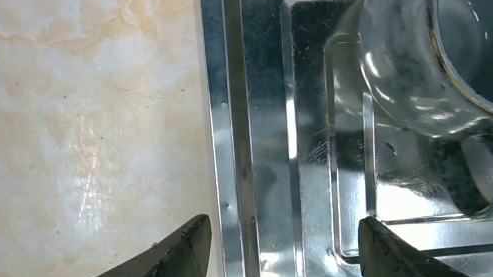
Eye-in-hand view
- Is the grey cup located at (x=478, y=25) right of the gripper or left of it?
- Right.
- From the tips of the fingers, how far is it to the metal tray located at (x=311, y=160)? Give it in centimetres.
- 7.9 centimetres.
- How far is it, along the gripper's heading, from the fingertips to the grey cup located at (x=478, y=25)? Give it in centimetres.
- 11.4 centimetres.
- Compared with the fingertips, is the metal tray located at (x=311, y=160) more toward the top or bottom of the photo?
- Top.
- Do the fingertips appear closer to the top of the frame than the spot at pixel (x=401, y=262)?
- Yes.
